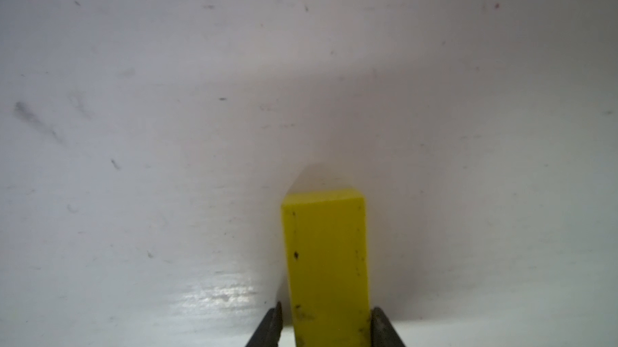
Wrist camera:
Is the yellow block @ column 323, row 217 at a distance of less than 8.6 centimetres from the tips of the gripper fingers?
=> Yes
